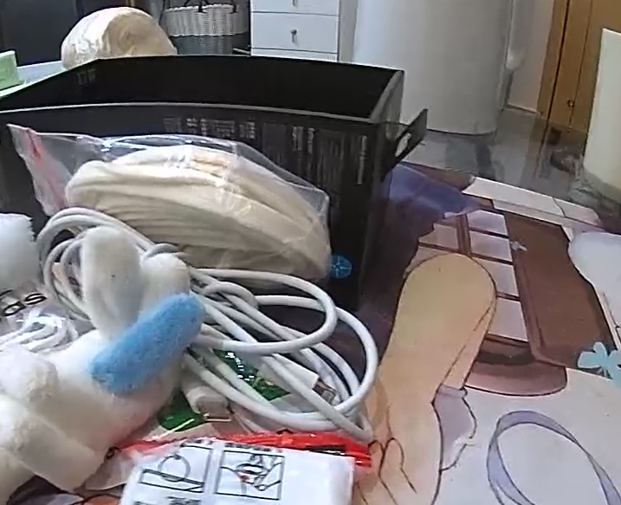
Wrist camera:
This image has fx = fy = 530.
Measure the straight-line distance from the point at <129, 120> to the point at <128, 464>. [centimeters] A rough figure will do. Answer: 12
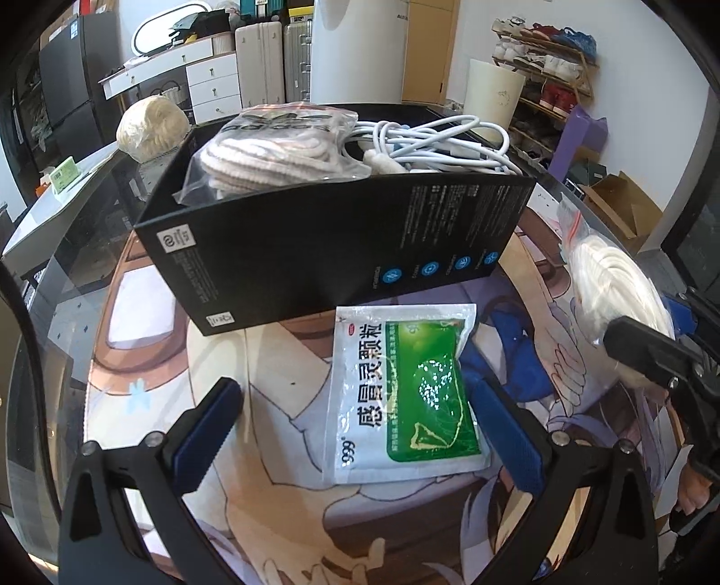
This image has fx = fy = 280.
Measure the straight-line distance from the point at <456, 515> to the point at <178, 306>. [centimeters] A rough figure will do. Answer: 18
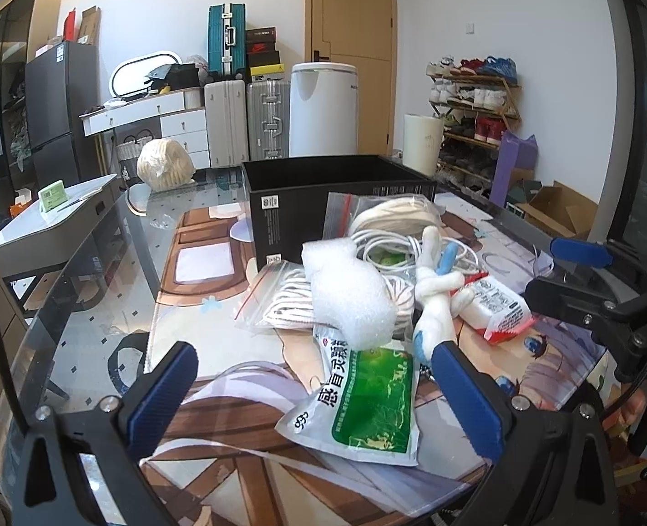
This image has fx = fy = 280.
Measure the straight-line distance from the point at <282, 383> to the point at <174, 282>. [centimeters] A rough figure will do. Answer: 14
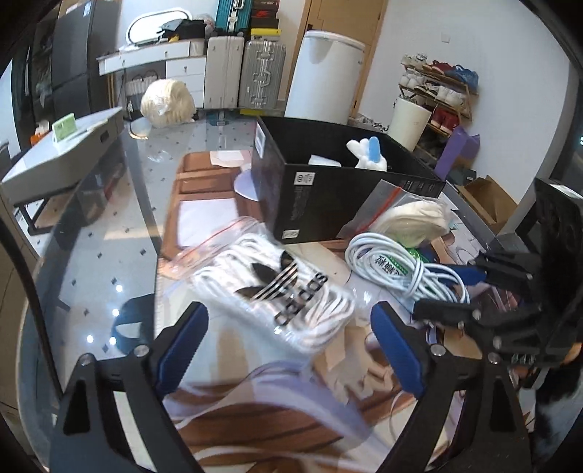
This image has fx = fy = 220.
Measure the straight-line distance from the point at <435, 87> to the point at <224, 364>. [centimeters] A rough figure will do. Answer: 190
